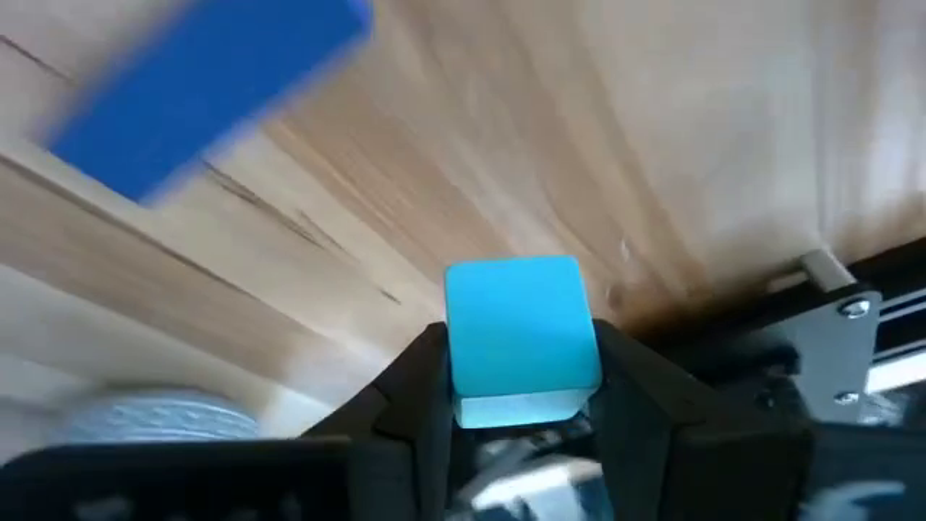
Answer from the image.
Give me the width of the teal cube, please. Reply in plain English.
For the teal cube, the width is 2.9 cm.

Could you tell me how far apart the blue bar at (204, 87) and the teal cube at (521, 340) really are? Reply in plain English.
The direct distance between the blue bar and the teal cube works out to 9.1 cm.

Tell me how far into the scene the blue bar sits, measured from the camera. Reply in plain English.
From the look of it, the blue bar is 10.6 cm from the camera.

